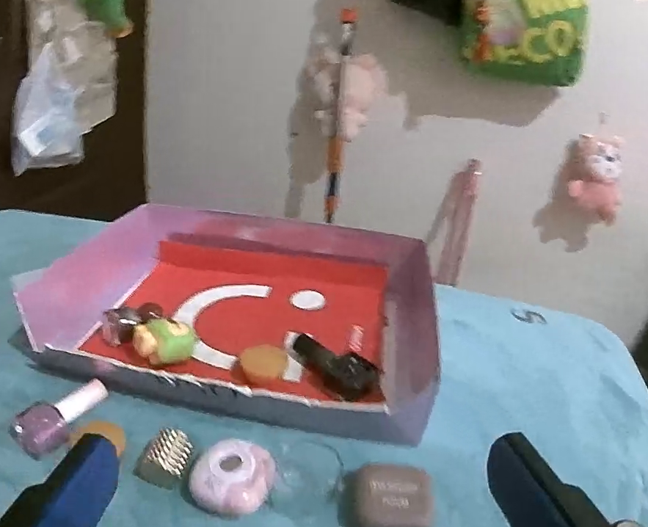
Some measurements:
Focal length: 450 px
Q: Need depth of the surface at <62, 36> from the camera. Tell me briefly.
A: It's about 89.4 cm away.
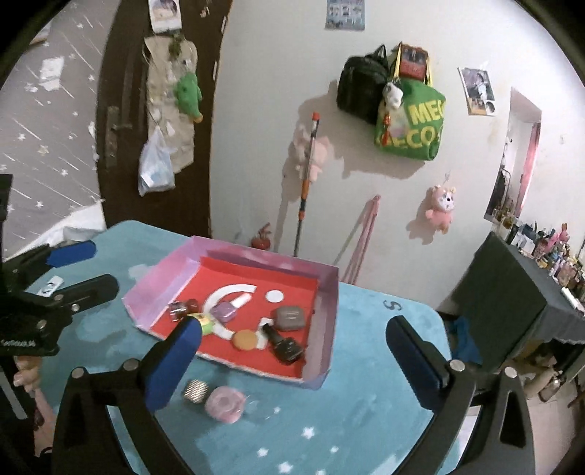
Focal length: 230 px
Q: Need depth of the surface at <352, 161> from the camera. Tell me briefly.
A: It's about 109.3 cm away.
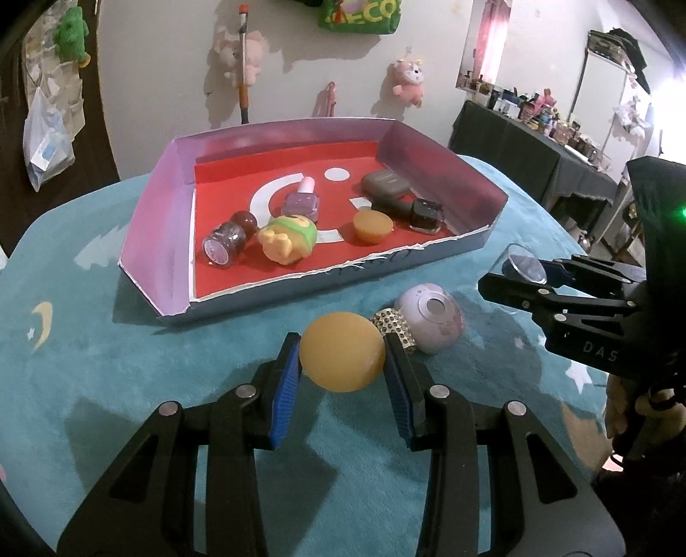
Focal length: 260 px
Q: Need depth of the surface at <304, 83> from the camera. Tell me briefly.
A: It's about 93.3 cm away.
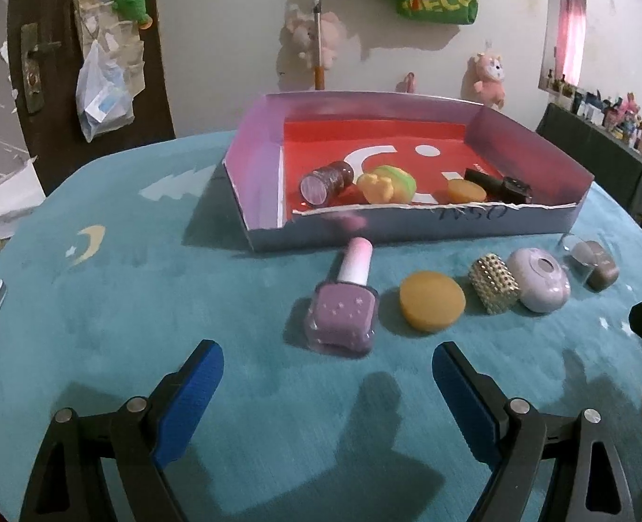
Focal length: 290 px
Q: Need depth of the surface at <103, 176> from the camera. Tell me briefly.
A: It's about 34.2 cm away.
